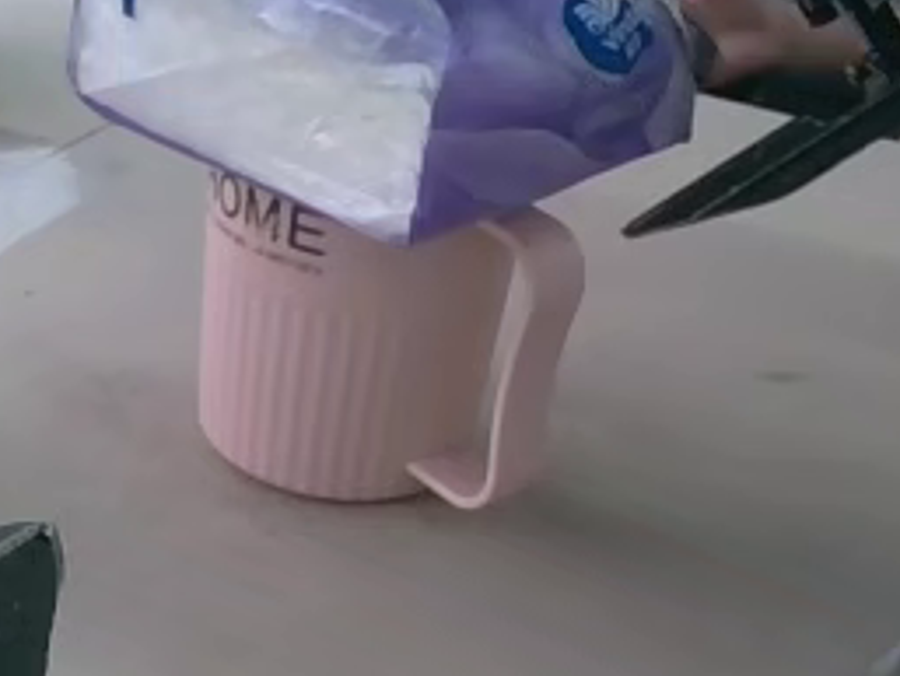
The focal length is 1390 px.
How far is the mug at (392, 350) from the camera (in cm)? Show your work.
True span ≈ 8.5 cm
Edge pixels: (204, 327), (555, 371)
Span in pixels = √((555 − 204)² + (371 − 327)²) = 354 px
Distance from the camera = focal length × true span / span in pixels = 1390 × 8.5 / 354 = 33.4 cm
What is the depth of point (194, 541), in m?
0.322
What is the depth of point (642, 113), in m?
0.293
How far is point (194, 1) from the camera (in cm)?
28.1
